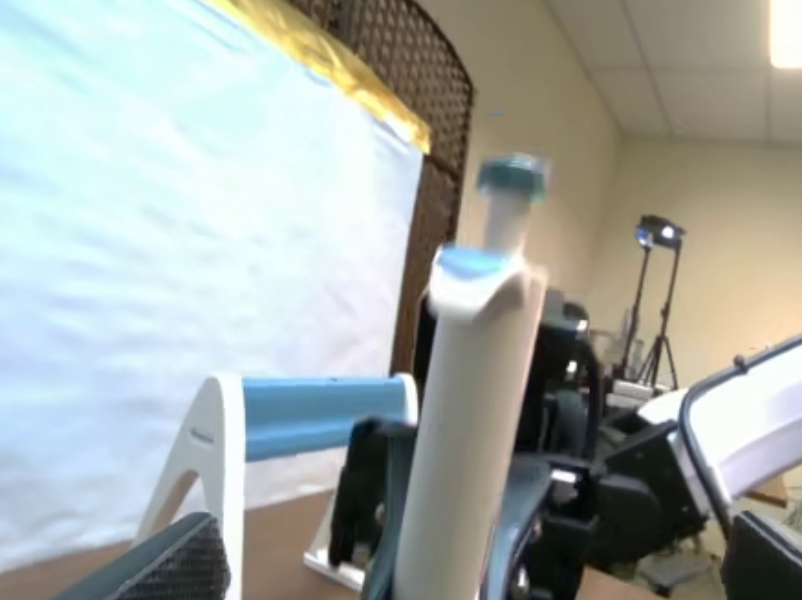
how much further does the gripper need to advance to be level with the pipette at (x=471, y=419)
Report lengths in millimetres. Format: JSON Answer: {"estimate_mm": 46}
